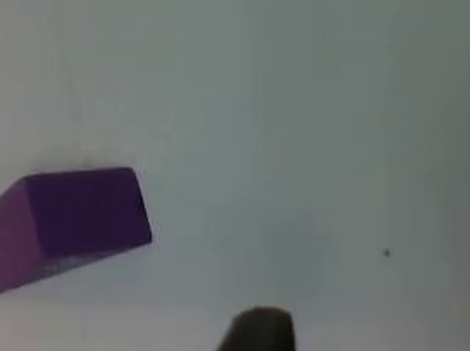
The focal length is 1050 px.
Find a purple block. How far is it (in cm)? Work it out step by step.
Location: (62, 221)
Edge pixels: (43, 174), (73, 266)
Size in pixels = √((73 − 43)² + (266 − 174)²) = 97 px
Physical size ≈ 3.2 cm
Distance from the camera = focal length × physical size ÷ size in pixels = 1050 × 3.2 ÷ 97 = 34.6 cm
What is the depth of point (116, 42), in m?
0.396
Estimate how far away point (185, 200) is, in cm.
37.6
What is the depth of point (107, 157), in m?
0.383
